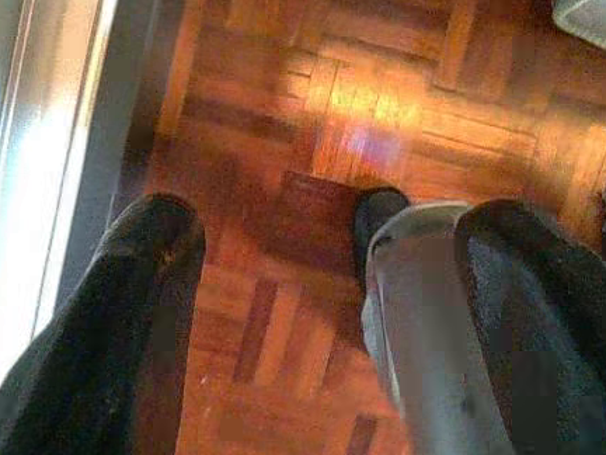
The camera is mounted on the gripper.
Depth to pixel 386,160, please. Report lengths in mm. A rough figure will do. From the lens, pixel 386,160 is about 619 millimetres away.
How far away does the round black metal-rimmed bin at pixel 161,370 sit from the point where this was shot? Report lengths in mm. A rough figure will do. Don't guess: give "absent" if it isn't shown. absent
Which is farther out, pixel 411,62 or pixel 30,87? From the camera's viewpoint, the farther of pixel 411,62 and pixel 30,87 is pixel 411,62.
